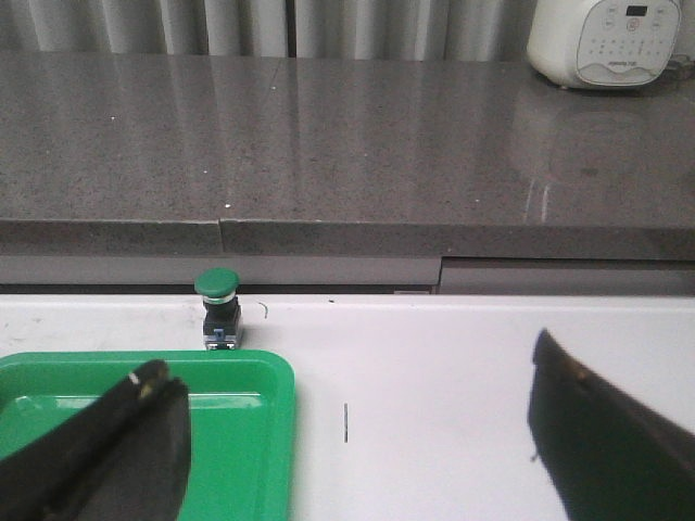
The green button near (218, 282) lies roughly 371 mm from the fingertips.
